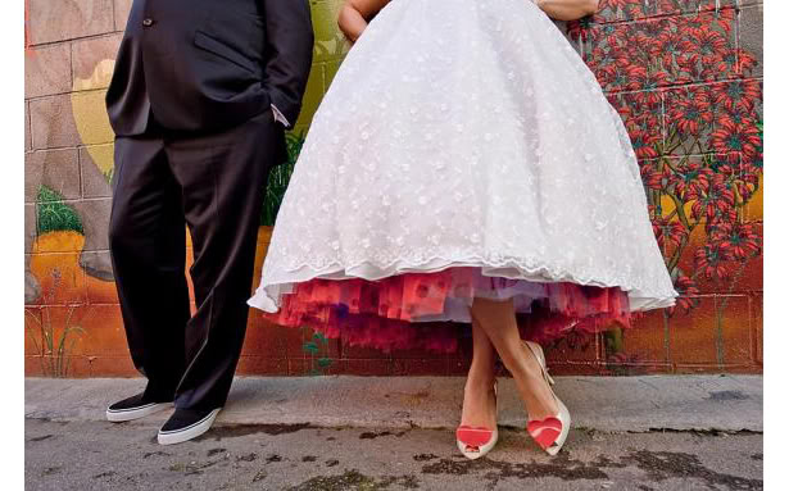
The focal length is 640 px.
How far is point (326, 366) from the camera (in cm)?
202.1
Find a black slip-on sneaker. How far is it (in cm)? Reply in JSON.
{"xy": [135, 408], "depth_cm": 182.4}
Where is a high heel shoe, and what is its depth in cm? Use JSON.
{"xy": [549, 424], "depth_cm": 140.7}
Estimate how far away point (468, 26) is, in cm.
138.1
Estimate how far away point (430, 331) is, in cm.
173.8
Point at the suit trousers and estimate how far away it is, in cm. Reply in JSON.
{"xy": [220, 251], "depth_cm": 171.6}
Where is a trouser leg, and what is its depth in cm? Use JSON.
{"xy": [150, 260], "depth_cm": 180.3}
